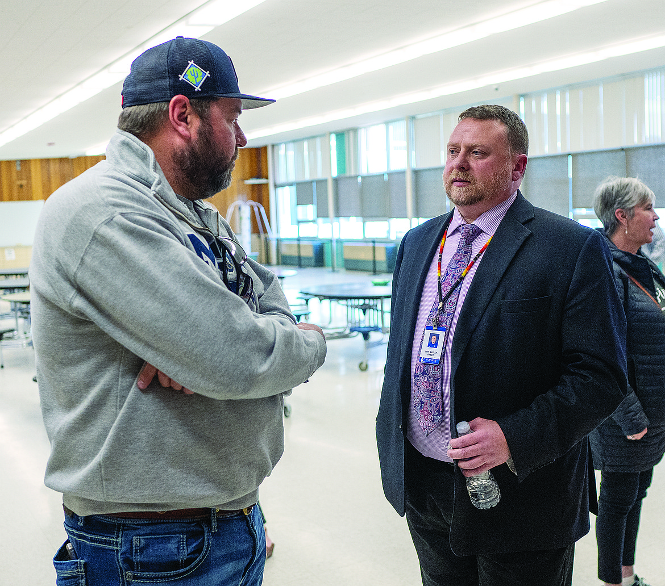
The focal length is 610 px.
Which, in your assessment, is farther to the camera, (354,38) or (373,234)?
(373,234)

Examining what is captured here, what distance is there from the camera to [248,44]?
8.29 meters

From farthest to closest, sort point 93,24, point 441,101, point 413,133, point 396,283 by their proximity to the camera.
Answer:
1. point 413,133
2. point 441,101
3. point 93,24
4. point 396,283

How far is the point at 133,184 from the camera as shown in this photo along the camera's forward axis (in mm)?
1083

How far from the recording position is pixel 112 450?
1058 millimetres

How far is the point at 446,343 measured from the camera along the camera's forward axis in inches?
66.4

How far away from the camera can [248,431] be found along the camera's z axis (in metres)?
1.17

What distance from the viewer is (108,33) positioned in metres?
7.58

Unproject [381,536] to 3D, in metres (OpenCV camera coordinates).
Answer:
(0.25, 1.26, 3.15)

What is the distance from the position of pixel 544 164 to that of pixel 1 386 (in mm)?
10624

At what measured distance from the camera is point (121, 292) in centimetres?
99

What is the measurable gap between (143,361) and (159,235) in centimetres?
23

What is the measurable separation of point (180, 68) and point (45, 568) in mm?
2726

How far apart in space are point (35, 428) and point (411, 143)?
40.4 ft

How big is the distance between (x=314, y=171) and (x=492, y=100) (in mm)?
6927

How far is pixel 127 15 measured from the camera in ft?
22.8

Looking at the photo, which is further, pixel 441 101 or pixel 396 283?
pixel 441 101

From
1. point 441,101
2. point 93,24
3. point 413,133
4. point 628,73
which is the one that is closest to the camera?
point 93,24

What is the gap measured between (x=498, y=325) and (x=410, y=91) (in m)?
11.6

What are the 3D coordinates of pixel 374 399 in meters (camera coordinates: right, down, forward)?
(0.38, 0.97, 5.58)

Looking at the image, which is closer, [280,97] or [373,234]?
[280,97]

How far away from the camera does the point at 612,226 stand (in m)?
2.56

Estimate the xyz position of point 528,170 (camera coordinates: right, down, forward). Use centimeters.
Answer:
(416, -260, 1298)
